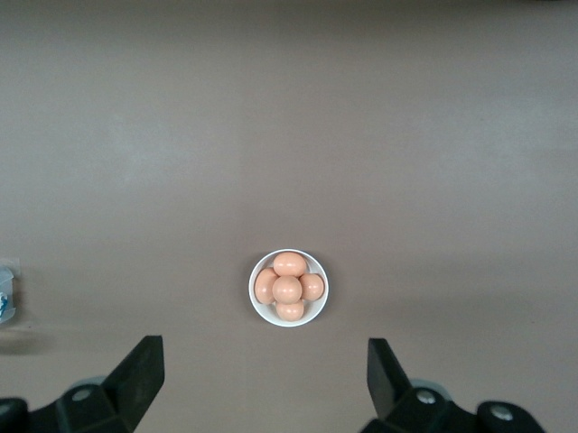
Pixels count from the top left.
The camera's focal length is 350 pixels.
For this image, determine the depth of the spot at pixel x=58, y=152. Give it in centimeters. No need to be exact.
About 56 cm.
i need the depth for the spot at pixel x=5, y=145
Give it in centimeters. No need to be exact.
I'd say 57 cm.
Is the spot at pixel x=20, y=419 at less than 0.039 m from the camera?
no
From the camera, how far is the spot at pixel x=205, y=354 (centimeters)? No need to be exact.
The depth is 58 cm.
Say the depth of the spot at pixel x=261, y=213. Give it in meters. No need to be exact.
Around 0.56 m.
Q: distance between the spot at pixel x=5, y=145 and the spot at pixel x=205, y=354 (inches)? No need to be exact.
Around 19 in.
